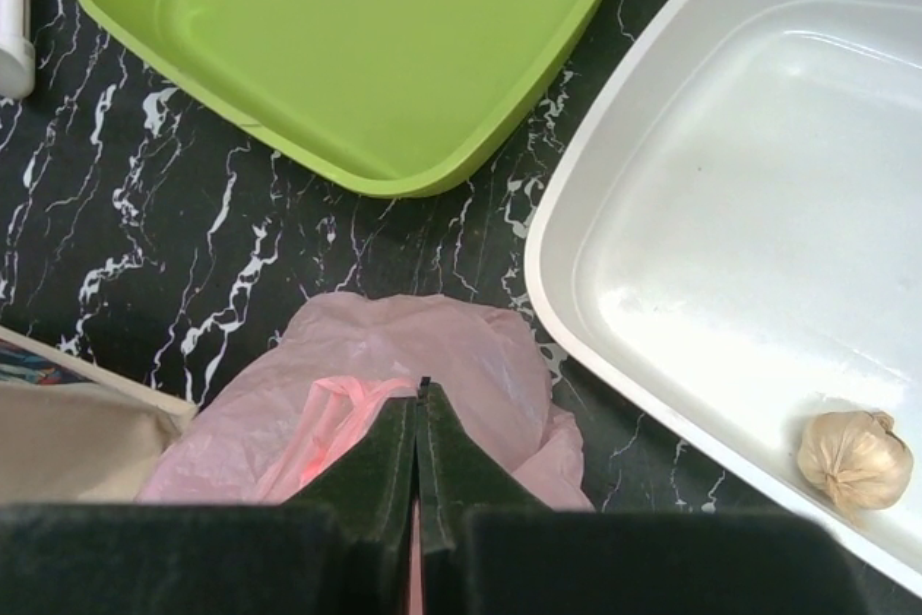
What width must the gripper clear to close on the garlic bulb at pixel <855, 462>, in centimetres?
About 4.4cm across.
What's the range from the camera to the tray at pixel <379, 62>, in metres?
Around 0.453m.
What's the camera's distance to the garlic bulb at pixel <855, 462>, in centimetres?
Approximately 30.2cm.
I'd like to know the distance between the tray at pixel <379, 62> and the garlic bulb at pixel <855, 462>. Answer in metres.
My estimate is 0.380m.
